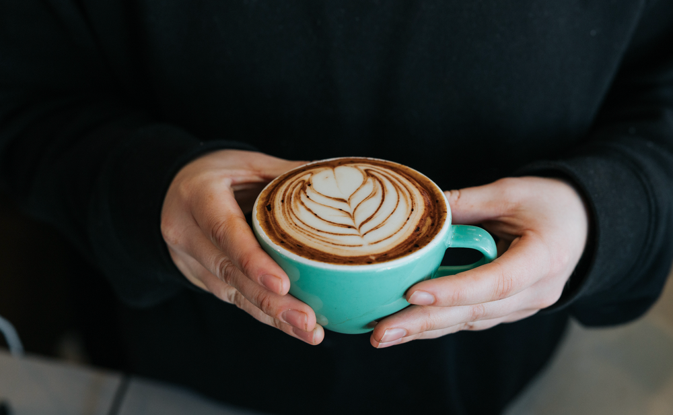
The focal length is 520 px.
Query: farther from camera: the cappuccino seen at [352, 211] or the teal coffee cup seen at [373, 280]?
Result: the cappuccino
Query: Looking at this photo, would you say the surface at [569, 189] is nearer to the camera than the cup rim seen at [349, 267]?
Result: no
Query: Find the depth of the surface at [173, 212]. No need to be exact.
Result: around 334 millimeters
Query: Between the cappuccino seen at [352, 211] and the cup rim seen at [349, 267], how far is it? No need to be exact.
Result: around 55 millimeters
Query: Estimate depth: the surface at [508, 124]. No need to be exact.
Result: around 423 millimeters
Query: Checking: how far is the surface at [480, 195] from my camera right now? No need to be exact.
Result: around 321 millimeters
